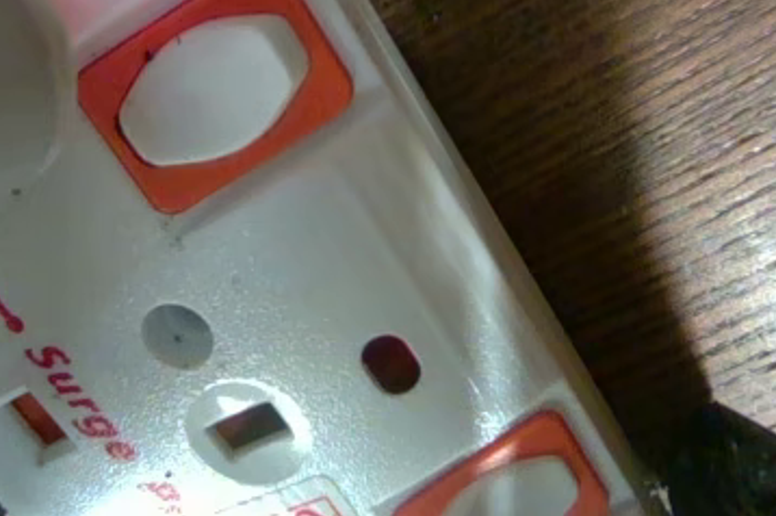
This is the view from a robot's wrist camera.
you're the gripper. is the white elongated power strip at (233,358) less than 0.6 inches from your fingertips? no
